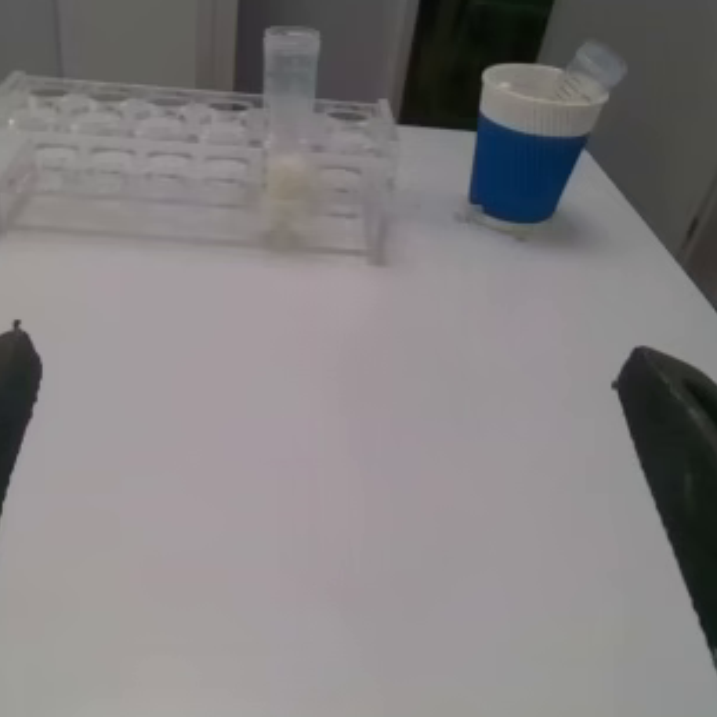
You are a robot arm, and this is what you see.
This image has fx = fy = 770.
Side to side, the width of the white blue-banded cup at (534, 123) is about 0.065 m.
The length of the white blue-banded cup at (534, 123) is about 0.106 m.
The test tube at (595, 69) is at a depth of 0.463 m.
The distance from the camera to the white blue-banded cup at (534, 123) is 0.456 m.
